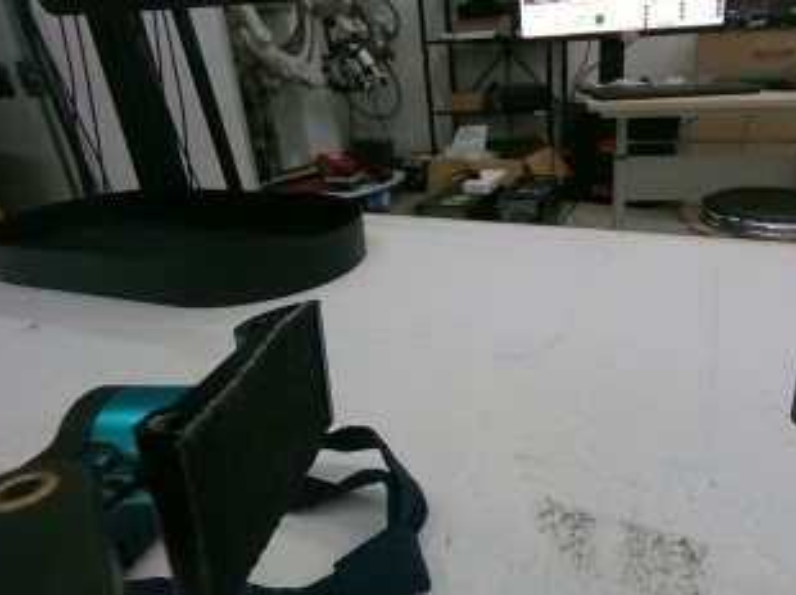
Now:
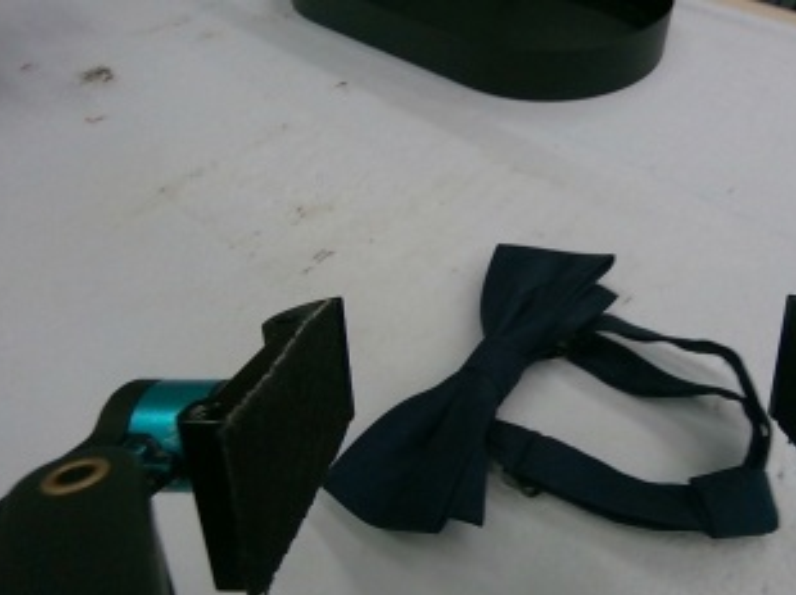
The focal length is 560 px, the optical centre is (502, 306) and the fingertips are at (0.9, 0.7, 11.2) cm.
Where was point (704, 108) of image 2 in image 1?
[397, 284]
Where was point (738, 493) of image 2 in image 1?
[374, 555]
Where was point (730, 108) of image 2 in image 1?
[419, 280]
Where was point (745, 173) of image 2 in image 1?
[428, 318]
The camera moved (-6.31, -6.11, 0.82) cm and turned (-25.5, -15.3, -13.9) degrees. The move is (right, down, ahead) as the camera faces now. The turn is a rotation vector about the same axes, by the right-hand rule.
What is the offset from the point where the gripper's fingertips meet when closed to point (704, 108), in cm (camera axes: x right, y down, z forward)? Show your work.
Same point in image 1: (397, 284)
Lens distortion: small
Without the rotation = (397, 284) rotated by (25.5, 15.3, 13.9) degrees = (588, 5)
Shift in x = 588 - 704 = -116 px
Pixels from centre = 588 - 502 = 86 px
Depth = (focal length · move right - pixels from centre · move ahead) / shift = (560 · (-6.31) - 86 · 0.82) / (-116) = (-3533.6 - 70.52) / (-116) = -3604.12 / (-116) = 31.1 cm
Right of the camera = (x - centre x) · depth / focal length = (704 - 502) · 31.1 / 560 = 11.2 cm
Down from the camera = (y - centre y) · depth / focal length = (108 - 306) · 31.1 / 560 = -11.0 cm
Offset = (right, down, depth) - fingertips = (11.2, -11.0, 31.1) - (0.9, 0.7, 11.2) = (10.3, -11.7, 19.9) cm
If I closed now, would that point be between the fingertips? no
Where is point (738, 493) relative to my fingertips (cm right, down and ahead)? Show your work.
Same point in image 1: (374, 555)
Lens distortion: small
Without the rotation = (374, 555) rotated by (25.5, 15.3, 13.9) degrees = (509, 273)
Shift in x = 509 - 738 = -229 px
Pixels from centre = 509 - 502 = 7 px
Depth = (focal length · move right - pixels from centre · move ahead) / shift = (560 · (-6.31) - 7 · 0.82) / (-229) = (-3533.6 - 5.74) / (-229) = -3539.34 / (-229) = 15.5 cm
Right of the camera = (x - centre x) · depth / focal length = (738 - 502) · 15.5 / 560 = 6.5 cm
Down from the camera = (y - centre y) · depth / focal length = (493 - 306) · 15.5 / 560 = 5.2 cm
Offset = (right, down, depth) - fingertips = (6.5, 5.2, 15.5) - (0.9, 0.7, 11.2) = (5.6, 4.5, 4.3) cm
If I closed now, would that point be between the fingertips? no
